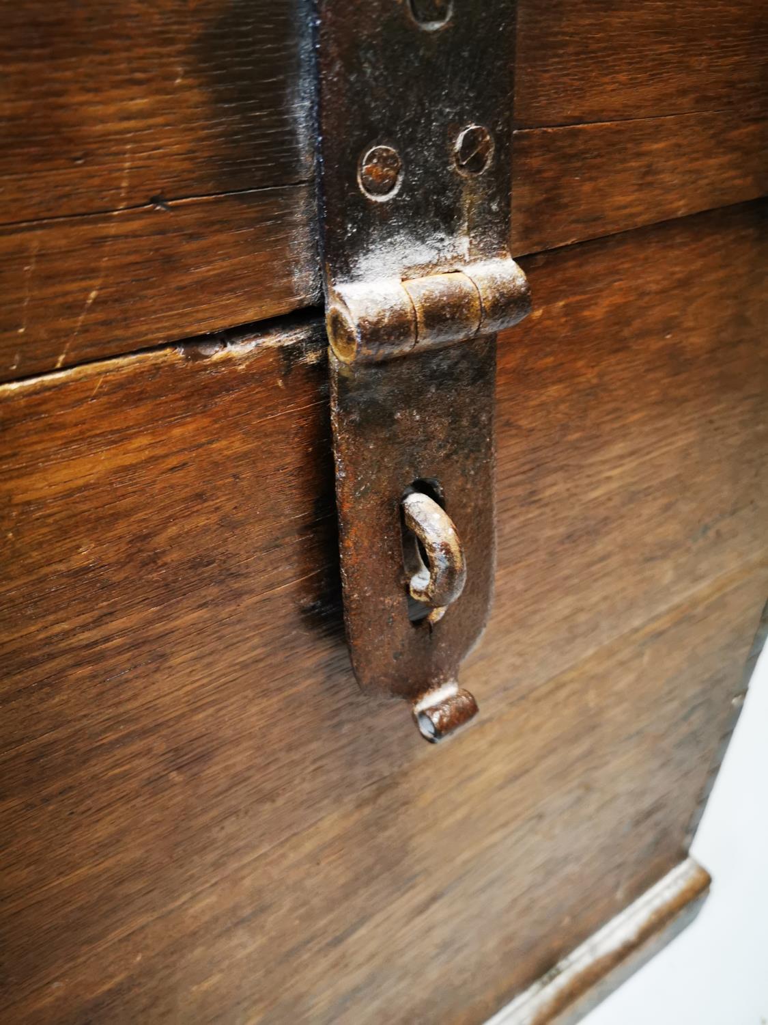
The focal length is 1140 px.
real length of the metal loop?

3.1 centimetres

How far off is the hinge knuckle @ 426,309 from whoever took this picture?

25.9 centimetres

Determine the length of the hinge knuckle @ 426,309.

4.6 centimetres

